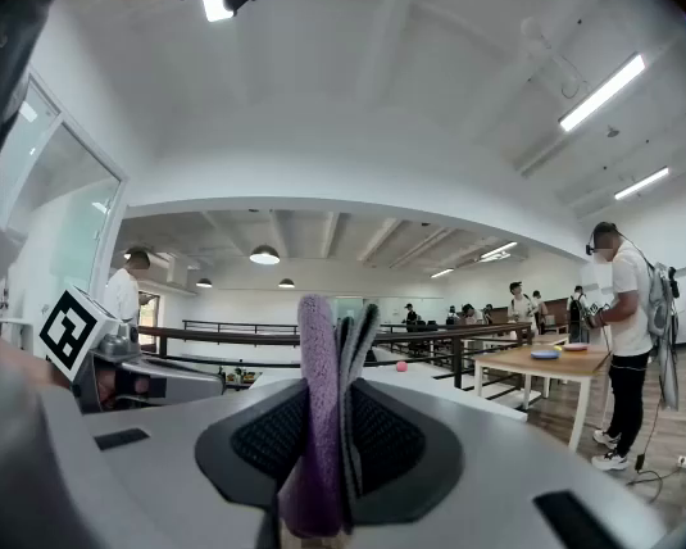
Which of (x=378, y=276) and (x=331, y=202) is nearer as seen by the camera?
(x=331, y=202)

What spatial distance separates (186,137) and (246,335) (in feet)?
7.78

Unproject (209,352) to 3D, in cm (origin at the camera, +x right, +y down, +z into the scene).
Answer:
(-480.2, 275.9, 579.4)

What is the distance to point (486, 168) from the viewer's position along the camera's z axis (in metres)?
2.31

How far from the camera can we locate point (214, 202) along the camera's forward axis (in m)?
1.55

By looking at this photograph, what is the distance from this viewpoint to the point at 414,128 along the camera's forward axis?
2.10 meters

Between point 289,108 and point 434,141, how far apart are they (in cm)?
183.4

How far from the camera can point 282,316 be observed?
234.22 inches

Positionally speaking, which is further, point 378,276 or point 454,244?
point 378,276

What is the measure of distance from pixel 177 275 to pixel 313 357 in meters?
5.68

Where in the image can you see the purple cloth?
[317,454]

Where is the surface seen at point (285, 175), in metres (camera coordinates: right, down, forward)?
(-0.533, -0.939, 1.678)

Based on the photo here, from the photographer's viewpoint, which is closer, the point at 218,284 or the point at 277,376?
the point at 277,376

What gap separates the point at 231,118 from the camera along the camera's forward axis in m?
1.73

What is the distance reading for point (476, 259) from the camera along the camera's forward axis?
518.7 centimetres

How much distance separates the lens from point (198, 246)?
5.25 metres

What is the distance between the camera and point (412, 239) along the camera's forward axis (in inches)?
223.25

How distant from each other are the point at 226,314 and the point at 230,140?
216.21 inches
